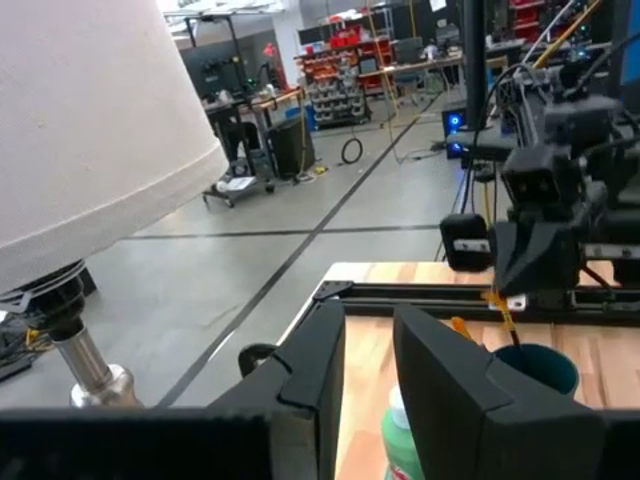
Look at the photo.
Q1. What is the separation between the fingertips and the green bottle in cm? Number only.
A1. 25.8

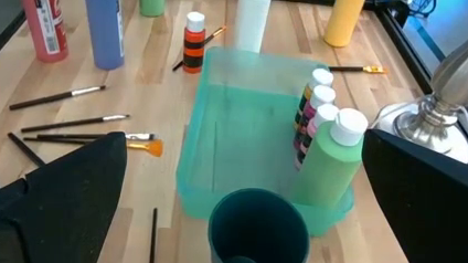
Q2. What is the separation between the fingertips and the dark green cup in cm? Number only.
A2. 26.7

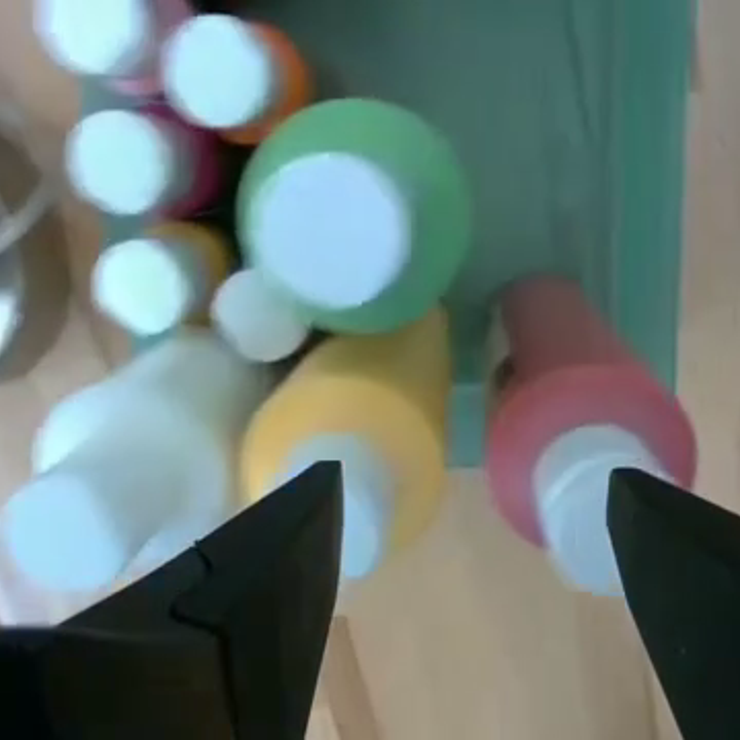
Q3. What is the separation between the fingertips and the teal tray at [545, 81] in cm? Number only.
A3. 20.2

